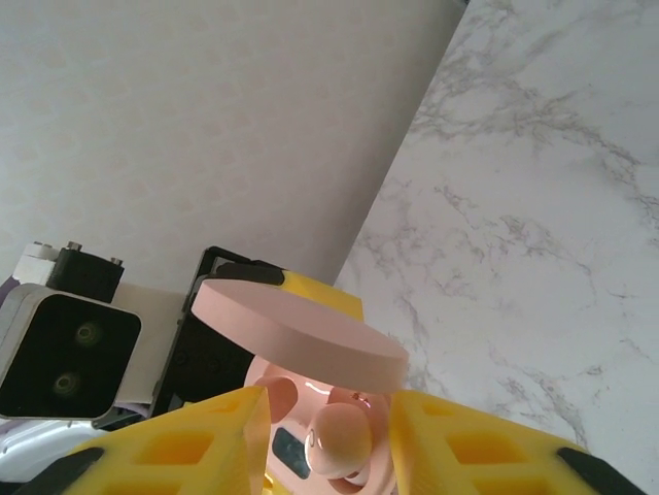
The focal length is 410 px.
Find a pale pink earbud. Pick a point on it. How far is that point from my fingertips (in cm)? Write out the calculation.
Where the fingertips would meet: at (331, 405), depth ≈ 9.3 cm
Pale pink earbud: at (340, 440), depth ≈ 9.4 cm
Forward = object depth - fingertip depth = 9.4 - 9.3 = 0.1 cm
Right of the fingertips ≈ 0.2 cm
Down from the fingertips ≈ 0.9 cm
Straight-line distance = √(forward² + right² + down²) = √(0.1² + 0.2² + 0.9²) = 0.9 cm
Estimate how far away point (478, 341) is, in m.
0.47
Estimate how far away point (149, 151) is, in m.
0.62
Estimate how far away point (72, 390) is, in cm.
14.4
